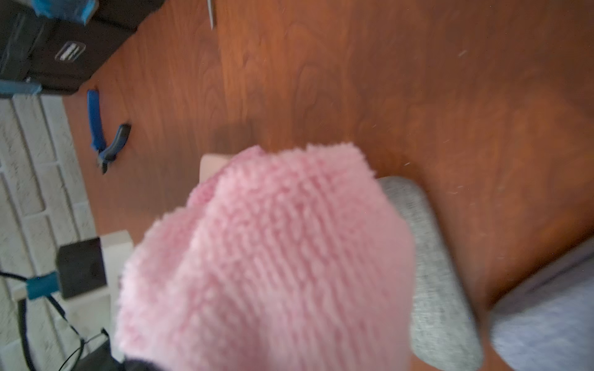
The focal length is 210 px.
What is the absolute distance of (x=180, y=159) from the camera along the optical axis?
32.7 cm

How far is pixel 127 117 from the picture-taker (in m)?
0.375

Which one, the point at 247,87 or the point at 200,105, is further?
the point at 200,105

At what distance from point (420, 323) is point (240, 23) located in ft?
1.056

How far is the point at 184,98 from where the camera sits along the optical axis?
29.6 cm

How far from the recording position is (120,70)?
0.359 metres

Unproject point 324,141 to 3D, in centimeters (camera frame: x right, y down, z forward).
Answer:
(3.5, -4.0, 21.1)

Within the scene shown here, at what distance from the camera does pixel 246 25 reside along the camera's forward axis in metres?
0.227

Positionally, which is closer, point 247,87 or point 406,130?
point 406,130

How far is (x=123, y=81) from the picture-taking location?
36.1cm

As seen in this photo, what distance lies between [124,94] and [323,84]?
368 mm

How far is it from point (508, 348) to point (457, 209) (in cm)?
9.4

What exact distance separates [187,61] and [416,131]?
29.0cm

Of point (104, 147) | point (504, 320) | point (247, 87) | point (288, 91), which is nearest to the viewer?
point (504, 320)

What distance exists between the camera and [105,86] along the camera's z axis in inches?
15.45

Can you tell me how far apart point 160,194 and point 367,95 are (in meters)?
0.366

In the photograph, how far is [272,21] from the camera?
0.696ft

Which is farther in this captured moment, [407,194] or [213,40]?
[213,40]

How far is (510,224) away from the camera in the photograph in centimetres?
15.7

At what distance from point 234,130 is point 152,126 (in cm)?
18.0

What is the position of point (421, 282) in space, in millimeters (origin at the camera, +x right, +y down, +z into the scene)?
(100, 70, 159)

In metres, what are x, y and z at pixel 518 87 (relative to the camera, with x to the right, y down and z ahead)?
(0.155, -0.061, 0.141)

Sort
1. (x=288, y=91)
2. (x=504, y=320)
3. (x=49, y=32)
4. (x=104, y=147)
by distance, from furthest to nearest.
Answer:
(x=104, y=147) > (x=49, y=32) > (x=288, y=91) > (x=504, y=320)
